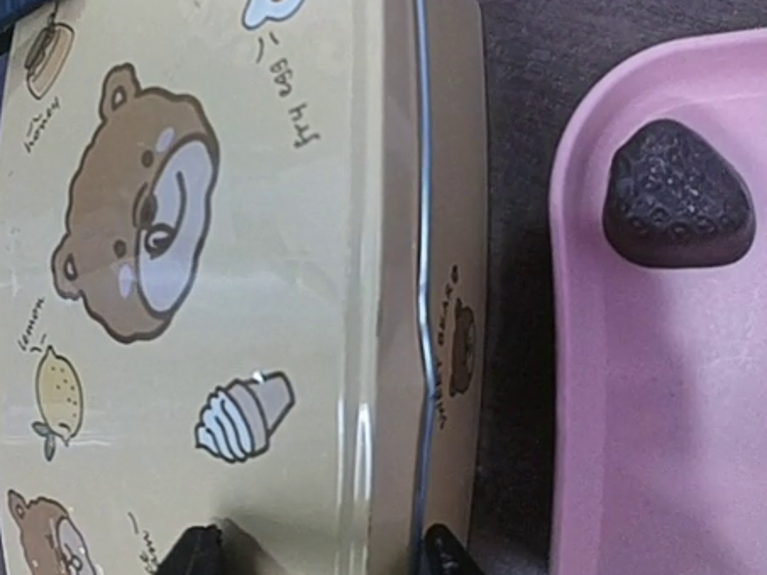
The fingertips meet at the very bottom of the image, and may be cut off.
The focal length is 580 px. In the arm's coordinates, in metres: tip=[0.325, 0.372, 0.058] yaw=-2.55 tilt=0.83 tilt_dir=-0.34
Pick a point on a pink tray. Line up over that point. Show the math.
Pink tray: pixel (696, 543)
Spot straight below the gripper: (317, 552)
Error right in the picture ≈ 0.067 m
Error up in the picture ≈ -0.010 m
Picture right, in the arm's axes = (cos(yaw), sin(yaw)) = (cos(-2.55), sin(-2.55)) = (-0.830, -0.558)
Picture up, in the arm's axes = (-sin(yaw), cos(yaw)) = (0.558, -0.830)
Move = error right * picture right + error up * picture up = 0.067 * (-0.830, -0.558) + (-0.010) * (0.558, -0.830) = (-0.061, -0.029) m
Goal = tip + move = (0.325, 0.372) + (-0.061, -0.029) = (0.264, 0.343) m
Distance to move = sqrt((-0.061)^2 + (-0.029)^2) = 0.068 m
Lined up to begin with (within 0.02 m)? 0.068 >= 0.02, so no
